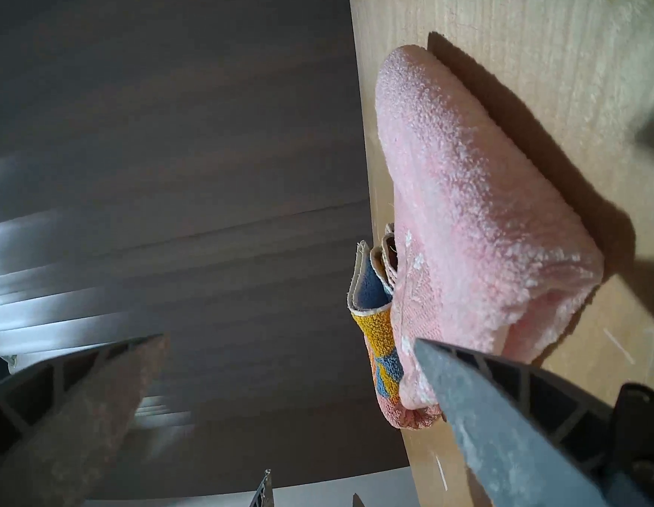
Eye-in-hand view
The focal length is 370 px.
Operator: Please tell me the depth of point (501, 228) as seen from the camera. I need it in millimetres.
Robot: 124 millimetres
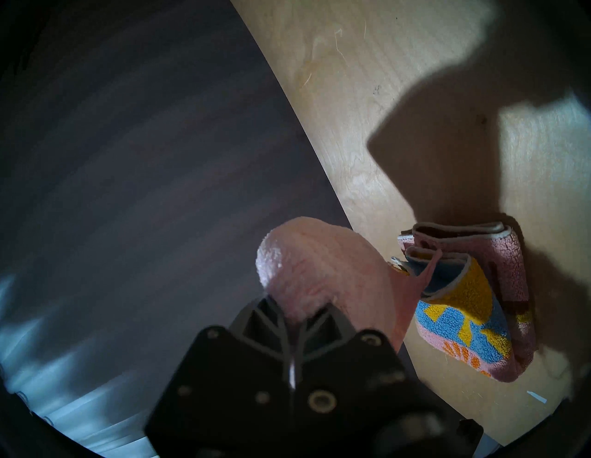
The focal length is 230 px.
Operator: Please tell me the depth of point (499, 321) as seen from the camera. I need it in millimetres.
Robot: 169 millimetres
